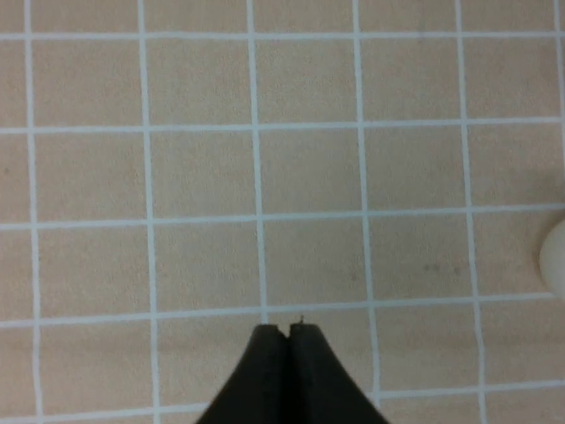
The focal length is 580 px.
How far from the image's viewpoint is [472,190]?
0.873 ft

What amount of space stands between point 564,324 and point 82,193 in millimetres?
221

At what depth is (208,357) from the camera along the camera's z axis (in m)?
0.248

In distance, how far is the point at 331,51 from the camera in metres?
0.264

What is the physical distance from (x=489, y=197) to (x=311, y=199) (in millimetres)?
81

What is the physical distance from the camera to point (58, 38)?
251mm

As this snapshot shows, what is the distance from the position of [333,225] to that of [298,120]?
49 mm

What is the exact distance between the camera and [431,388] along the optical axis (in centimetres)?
25.7

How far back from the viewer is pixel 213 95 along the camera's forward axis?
0.256 meters

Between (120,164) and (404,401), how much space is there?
16.1cm

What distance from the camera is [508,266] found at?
26.5 centimetres

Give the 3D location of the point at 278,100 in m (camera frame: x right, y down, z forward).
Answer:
(-0.002, -0.049, 0.259)

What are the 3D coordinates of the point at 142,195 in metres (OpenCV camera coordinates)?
(-0.060, -0.007, 0.250)

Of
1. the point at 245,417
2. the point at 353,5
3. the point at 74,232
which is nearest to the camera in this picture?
the point at 245,417

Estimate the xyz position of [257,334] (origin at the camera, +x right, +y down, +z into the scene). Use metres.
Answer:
(-0.005, 0.023, 0.110)

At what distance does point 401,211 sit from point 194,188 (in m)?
0.093

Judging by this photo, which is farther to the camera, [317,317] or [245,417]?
[317,317]

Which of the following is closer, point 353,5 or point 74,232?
point 74,232

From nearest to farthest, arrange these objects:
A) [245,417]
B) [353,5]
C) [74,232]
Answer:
[245,417], [74,232], [353,5]

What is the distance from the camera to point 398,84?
0.872ft

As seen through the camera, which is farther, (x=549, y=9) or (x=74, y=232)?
(x=549, y=9)

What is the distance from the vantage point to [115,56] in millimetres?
253

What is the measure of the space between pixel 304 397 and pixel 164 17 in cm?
21.1
